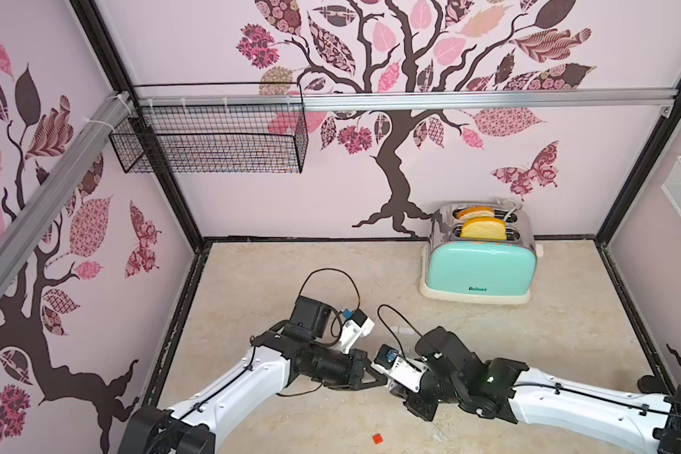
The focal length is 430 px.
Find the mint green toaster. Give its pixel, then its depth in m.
(474, 255), 0.983 m
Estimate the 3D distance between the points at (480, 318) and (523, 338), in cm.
11.0
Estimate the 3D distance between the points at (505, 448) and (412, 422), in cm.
19.2
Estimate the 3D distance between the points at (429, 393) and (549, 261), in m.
0.668
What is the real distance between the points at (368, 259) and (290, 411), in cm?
46.9
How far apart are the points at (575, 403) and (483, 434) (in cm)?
40.0
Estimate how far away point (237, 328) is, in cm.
105.3
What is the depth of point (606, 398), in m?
0.504
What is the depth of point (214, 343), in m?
1.032
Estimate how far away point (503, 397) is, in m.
0.572
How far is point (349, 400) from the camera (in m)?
0.929
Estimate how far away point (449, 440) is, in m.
0.873
